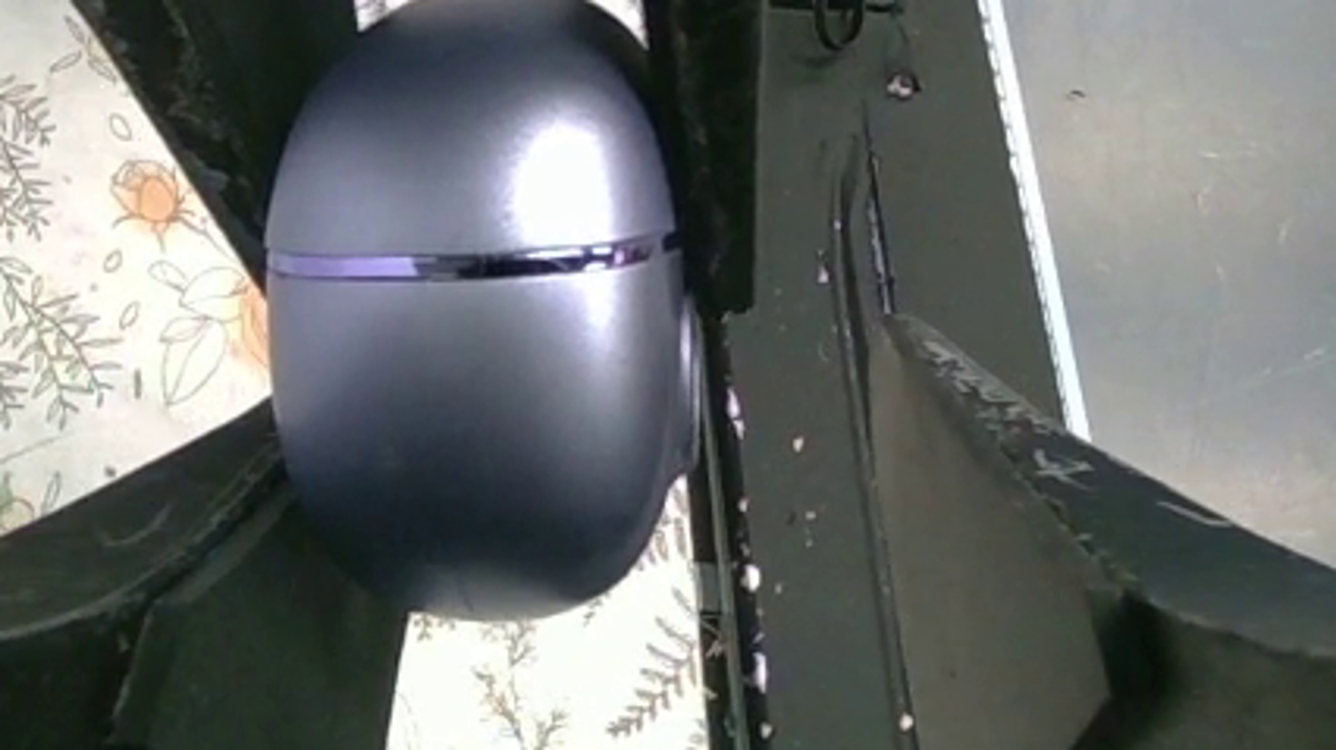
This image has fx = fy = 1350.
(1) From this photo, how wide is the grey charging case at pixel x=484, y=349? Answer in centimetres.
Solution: 2.8cm
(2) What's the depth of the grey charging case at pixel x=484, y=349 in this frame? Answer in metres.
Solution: 0.084m
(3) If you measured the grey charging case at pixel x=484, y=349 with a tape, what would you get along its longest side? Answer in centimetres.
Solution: 4.4cm
